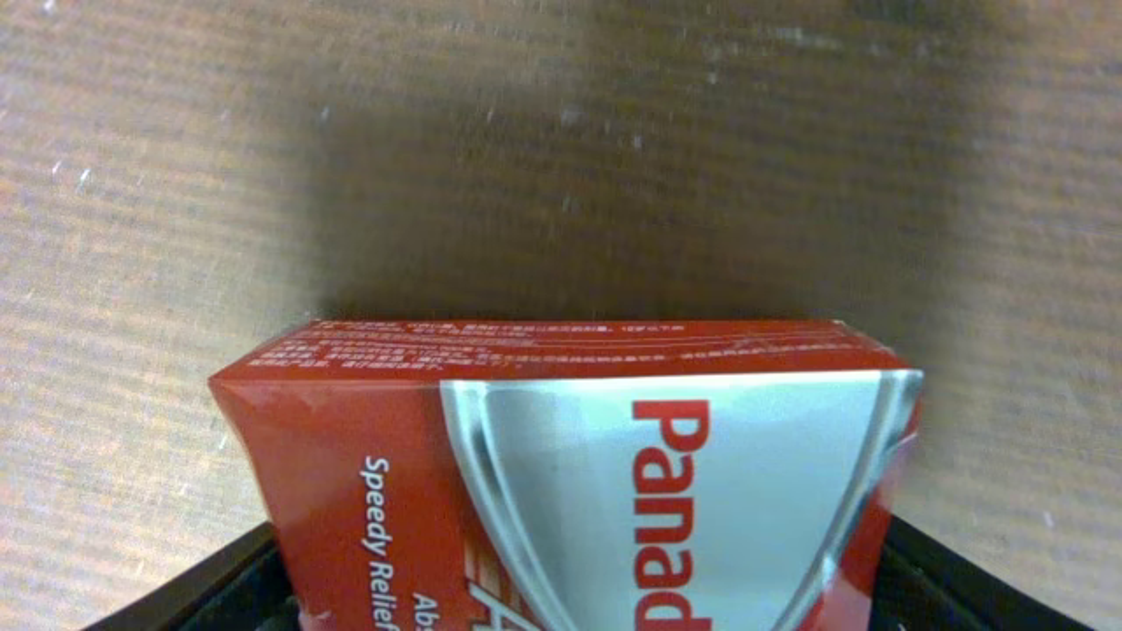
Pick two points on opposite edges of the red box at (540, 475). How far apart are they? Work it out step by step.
Actual size ≈ 7.6 cm
Edges: (258, 475), (896, 475)
Apparent size = 896 − 258 = 638 px
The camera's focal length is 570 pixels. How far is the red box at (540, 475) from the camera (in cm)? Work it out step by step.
Depth = focal length × actual size ÷ apparent size = 570 × 7.6 ÷ 638 = 6.8 cm
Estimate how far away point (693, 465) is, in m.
0.064
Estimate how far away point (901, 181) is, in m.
0.091
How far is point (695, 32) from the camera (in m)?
0.088
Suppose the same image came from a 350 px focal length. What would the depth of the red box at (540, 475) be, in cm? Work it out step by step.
Depth = focal length × actual size ÷ apparent size = 350 × 7.6 ÷ 638 = 4.2 cm
